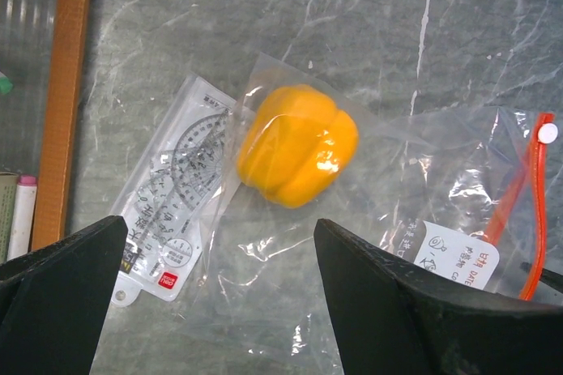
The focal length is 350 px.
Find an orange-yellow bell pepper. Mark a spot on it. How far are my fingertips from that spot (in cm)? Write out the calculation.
Where the fingertips would meet: at (218, 224), depth ≈ 14.9 cm
Orange-yellow bell pepper: at (299, 146), depth ≈ 23.5 cm
Ahead = object depth − fingertip depth = 23.5 − 14.9 = 8.6 cm
Right of the fingertips ≈ 5.0 cm
Down from the fingertips ≈ -4.2 cm
Distance = √(ahead² + right² + down²) = √(8.6² + 5.0² + (-4.2)²) = 10.8 cm
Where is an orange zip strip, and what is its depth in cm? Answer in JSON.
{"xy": [535, 154], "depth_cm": 27.1}
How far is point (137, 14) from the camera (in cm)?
27.9
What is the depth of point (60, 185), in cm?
25.6
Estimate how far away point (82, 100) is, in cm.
27.8
